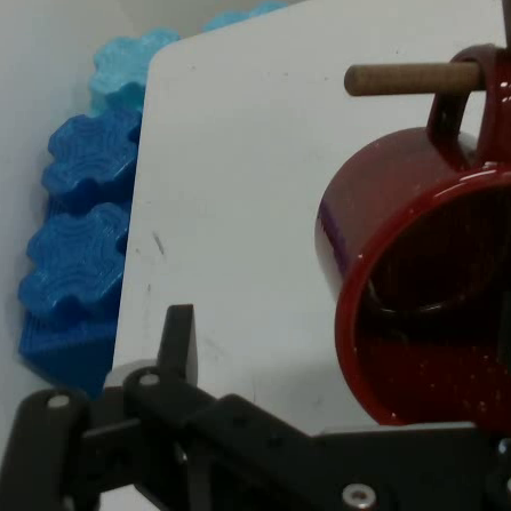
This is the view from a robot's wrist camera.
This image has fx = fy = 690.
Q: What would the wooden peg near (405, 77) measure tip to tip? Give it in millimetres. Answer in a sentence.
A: The object referred to as the wooden peg near (405, 77) is roughly 45 millimetres long.
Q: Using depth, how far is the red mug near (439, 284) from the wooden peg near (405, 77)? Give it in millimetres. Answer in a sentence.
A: Going straight from the red mug near (439, 284) to the wooden peg near (405, 77) covers 110 millimetres.
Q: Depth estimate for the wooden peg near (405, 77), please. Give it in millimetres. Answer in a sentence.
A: The wooden peg near (405, 77) has a depth from the camera of 216 millimetres.
